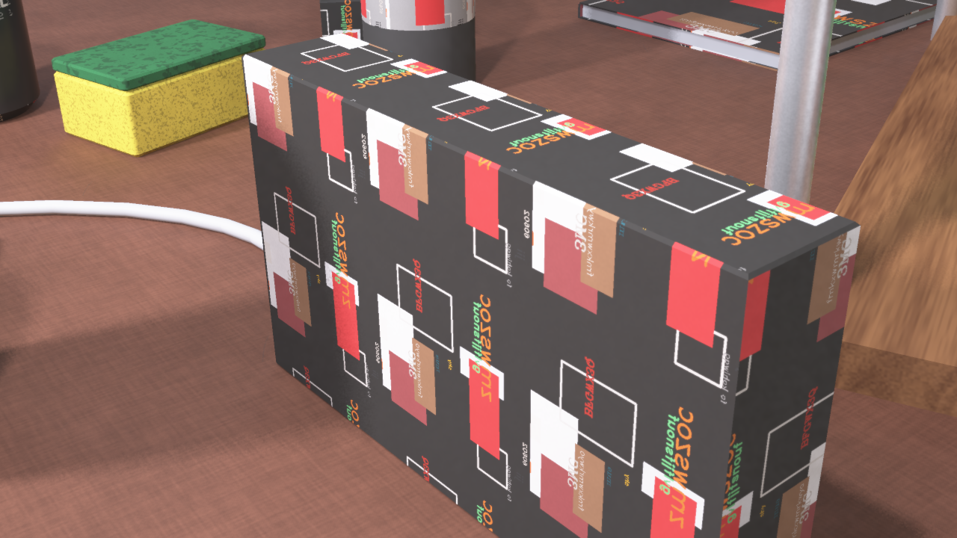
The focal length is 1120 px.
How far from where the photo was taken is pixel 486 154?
0.248 meters

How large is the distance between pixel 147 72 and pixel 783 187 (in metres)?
0.317

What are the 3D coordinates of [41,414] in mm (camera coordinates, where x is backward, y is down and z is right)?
(-342, 44, -133)

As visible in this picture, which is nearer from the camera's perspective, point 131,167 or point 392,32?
point 131,167

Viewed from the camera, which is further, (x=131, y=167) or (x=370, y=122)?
(x=131, y=167)

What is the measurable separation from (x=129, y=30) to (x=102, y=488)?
0.483 m

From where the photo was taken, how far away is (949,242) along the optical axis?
400 millimetres

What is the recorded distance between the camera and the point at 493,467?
0.920ft

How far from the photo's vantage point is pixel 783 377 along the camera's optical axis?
216 millimetres

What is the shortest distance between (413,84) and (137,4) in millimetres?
555

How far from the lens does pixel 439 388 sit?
0.289 metres

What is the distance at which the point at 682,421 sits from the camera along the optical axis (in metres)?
0.220

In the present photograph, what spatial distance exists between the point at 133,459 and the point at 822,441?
0.192 m

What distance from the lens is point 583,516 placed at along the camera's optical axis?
0.257 metres

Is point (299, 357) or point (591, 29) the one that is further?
point (591, 29)

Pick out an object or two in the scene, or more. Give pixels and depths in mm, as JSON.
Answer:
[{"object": "box", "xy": [544, 302], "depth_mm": 243}]

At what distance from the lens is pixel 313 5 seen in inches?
30.50

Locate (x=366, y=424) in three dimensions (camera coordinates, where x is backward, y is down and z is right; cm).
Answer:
(-32.8, 4.5, -3.3)
